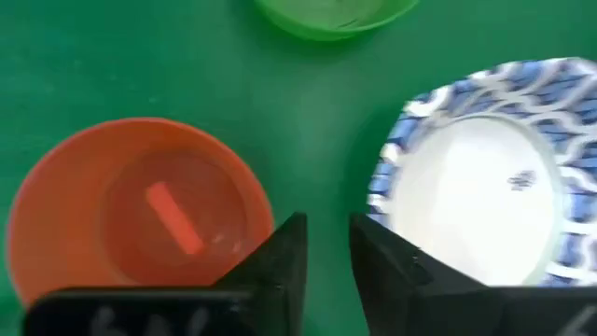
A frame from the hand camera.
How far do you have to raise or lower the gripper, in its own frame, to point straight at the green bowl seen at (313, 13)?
3.4 in up.
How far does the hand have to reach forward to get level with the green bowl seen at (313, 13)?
4.9 in.
